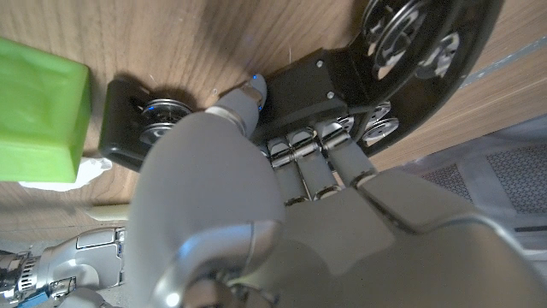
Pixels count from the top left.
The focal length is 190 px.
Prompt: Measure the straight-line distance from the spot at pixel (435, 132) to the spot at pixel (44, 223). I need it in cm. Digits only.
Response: 77.3

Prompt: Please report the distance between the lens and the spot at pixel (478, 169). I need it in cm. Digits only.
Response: 34.1

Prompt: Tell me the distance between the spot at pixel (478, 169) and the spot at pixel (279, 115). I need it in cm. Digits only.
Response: 43.4

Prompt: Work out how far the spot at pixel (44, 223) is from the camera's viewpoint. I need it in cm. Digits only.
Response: 40.9

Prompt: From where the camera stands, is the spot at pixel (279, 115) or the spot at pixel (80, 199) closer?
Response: spot at pixel (279, 115)

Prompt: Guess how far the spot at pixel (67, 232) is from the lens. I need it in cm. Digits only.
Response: 51.8

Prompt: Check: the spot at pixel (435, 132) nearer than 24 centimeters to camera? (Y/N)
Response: N

